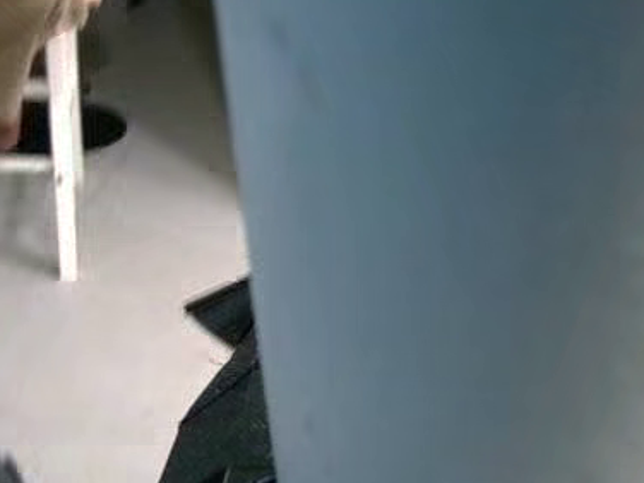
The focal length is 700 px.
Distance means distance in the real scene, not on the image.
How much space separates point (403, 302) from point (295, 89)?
0.056 feet

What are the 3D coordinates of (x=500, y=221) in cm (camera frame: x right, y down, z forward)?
(1.2, -0.1, 4.4)

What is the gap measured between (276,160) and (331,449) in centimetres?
2.5

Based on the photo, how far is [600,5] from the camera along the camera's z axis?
0.037 meters

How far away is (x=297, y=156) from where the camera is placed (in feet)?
0.165

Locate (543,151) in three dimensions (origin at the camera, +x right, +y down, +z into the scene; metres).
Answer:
(0.014, -0.006, 0.041)

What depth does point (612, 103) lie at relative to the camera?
0.128ft

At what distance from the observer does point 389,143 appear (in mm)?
45

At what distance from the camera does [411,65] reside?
0.042 m

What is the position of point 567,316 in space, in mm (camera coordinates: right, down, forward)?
(17, 5, 46)

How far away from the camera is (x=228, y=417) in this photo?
75 millimetres

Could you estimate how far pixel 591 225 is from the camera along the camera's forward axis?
0.043 m

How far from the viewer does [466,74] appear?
41 millimetres

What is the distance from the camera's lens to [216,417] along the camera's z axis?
2.99 inches

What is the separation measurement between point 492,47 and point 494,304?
0.70 inches
